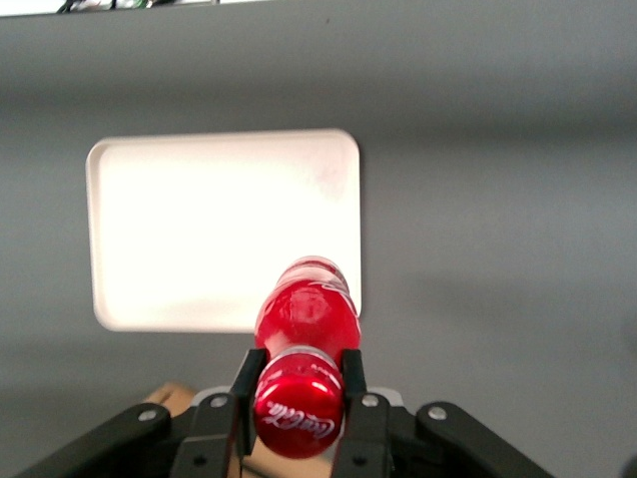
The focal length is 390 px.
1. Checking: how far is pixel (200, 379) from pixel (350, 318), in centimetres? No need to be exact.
Roughly 45 cm
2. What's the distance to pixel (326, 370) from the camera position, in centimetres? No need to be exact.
Roughly 12 cm
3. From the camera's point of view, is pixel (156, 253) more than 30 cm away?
Yes
